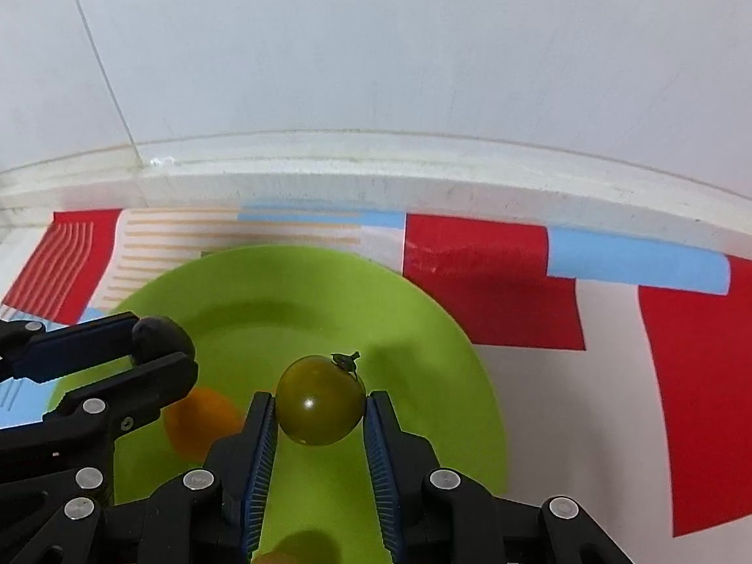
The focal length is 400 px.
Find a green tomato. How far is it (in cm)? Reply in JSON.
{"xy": [319, 398], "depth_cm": 10.5}
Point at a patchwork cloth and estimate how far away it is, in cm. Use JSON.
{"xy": [657, 377], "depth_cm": 15.8}
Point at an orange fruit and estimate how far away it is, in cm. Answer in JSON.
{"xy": [199, 419], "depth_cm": 15.0}
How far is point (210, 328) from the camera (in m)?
0.207
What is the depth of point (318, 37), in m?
0.175
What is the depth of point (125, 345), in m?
0.149
